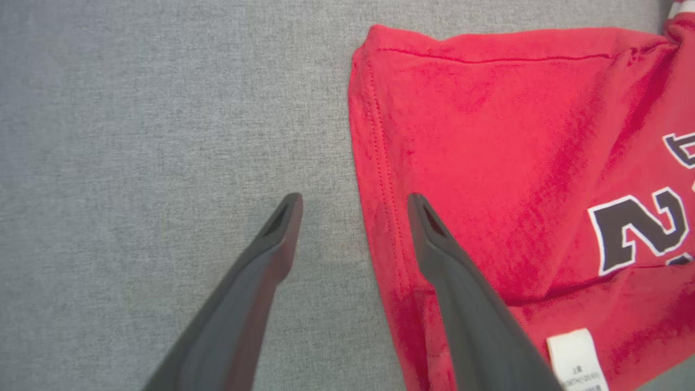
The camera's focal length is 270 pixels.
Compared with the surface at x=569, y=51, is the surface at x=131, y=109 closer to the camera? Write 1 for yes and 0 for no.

1

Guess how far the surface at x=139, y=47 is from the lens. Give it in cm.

Approximately 13.0 centimetres.

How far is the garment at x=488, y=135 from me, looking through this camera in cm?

Roughly 14.6 centimetres from the viewpoint.

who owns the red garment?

Can't tell from the photo.

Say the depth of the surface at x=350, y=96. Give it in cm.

I'd say 13.8 centimetres.

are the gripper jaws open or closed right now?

The jaws are open, with a gap between the two fingers.

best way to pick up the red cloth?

Pinch an edge and lift gently.

